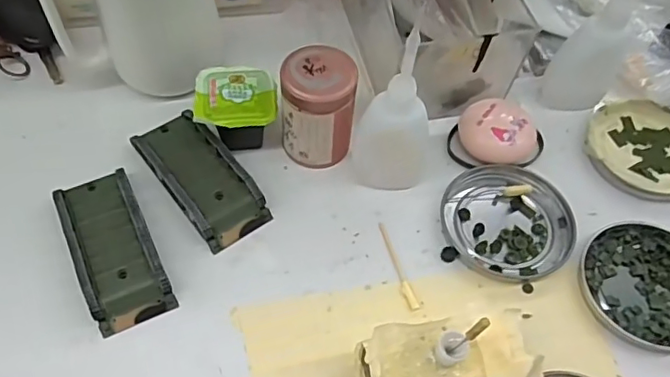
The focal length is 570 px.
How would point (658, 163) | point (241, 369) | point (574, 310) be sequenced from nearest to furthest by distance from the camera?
point (241, 369)
point (574, 310)
point (658, 163)

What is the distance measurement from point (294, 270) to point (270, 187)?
59 mm

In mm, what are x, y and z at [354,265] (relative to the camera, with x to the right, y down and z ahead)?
(11, 46, 334)

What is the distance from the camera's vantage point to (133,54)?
0.375m

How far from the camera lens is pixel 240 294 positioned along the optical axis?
321 millimetres

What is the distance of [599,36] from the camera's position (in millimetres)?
370

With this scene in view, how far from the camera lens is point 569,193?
374mm

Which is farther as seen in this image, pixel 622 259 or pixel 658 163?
pixel 658 163

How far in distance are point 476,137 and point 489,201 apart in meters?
0.043

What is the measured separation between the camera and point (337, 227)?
1.142 feet

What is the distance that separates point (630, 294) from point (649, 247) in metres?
0.035

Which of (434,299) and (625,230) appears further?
(625,230)

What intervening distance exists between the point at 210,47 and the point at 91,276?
18.1cm

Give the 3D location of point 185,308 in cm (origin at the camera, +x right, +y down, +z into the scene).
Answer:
(-8.5, 6.8, 31.4)

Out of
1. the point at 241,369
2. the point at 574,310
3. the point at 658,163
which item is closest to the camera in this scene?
the point at 241,369

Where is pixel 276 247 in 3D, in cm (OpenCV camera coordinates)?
(-3.5, 3.6, 33.9)

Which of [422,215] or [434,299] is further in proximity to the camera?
[422,215]

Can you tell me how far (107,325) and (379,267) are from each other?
0.511 feet

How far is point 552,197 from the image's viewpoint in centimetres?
36.4

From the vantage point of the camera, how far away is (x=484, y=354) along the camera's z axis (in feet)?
0.897

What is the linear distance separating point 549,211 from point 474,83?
0.097m

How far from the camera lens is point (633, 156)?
0.393 meters

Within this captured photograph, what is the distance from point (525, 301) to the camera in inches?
12.94
